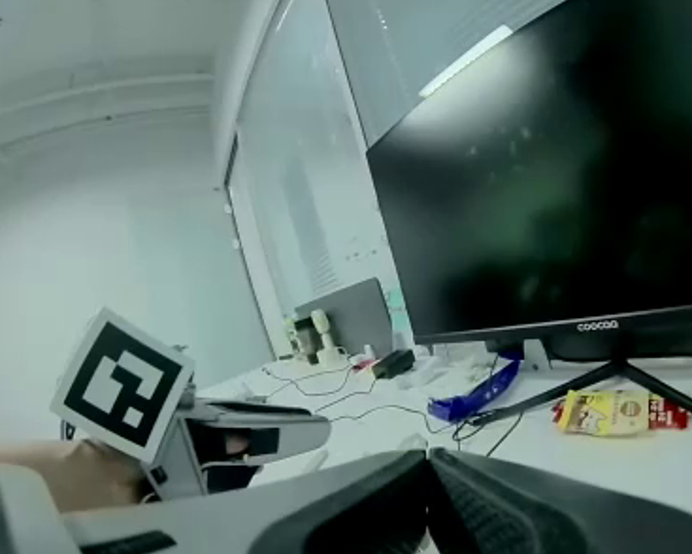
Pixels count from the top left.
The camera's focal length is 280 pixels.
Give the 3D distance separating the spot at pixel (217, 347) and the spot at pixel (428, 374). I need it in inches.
91.8 inches
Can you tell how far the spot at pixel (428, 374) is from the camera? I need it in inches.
21.1 inches
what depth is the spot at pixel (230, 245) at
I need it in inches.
104.2 inches
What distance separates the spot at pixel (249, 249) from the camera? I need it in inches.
93.9 inches
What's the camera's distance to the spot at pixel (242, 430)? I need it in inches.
6.9 inches
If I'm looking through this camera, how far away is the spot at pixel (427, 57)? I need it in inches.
21.0 inches
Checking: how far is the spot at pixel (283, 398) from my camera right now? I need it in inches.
31.2 inches
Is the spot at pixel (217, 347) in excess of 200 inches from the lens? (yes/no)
No
